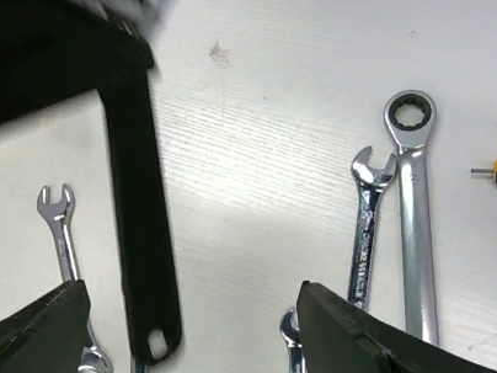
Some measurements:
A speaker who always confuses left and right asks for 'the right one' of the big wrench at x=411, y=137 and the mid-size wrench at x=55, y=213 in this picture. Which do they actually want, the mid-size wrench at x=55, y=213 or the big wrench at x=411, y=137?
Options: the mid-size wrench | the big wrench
the mid-size wrench
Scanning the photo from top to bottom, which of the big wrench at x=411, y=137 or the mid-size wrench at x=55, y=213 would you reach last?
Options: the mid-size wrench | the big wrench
the mid-size wrench
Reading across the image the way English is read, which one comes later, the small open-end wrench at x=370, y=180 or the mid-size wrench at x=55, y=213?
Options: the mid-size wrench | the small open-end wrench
the small open-end wrench
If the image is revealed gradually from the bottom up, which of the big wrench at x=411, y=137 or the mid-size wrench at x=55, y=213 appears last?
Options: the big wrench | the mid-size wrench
the big wrench
